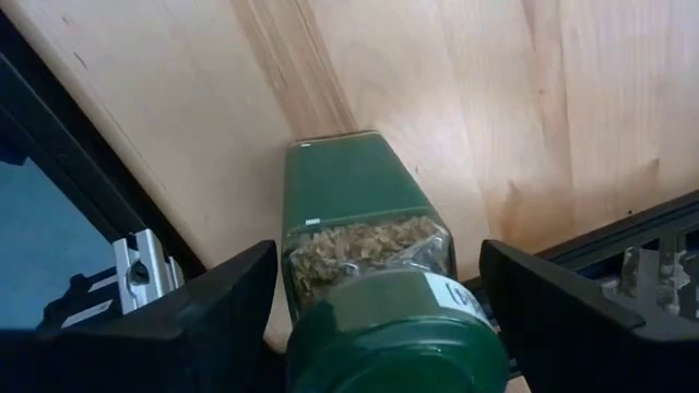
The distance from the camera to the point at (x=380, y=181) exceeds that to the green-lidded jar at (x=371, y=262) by 2.8 cm.
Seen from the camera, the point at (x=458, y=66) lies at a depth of 14.8 cm.
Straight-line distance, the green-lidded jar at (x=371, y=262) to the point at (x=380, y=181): 3.5 cm.
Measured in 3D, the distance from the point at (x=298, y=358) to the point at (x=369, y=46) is 11.7 cm.
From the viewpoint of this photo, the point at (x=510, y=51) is 14.8 cm away.
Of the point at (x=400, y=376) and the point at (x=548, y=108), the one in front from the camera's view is the point at (x=400, y=376).
